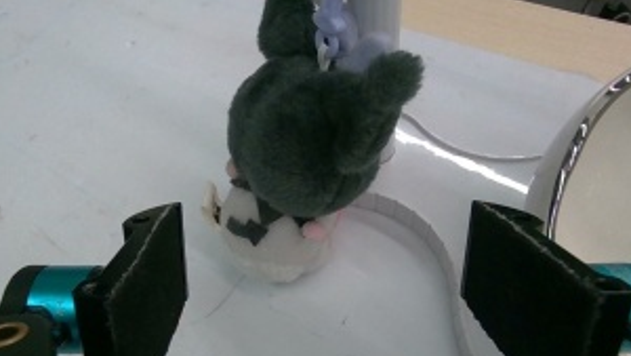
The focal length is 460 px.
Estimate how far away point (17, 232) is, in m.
0.271
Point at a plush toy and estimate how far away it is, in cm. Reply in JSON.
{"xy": [316, 106], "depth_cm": 15.4}
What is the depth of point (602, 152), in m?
0.172
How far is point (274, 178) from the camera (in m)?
0.166
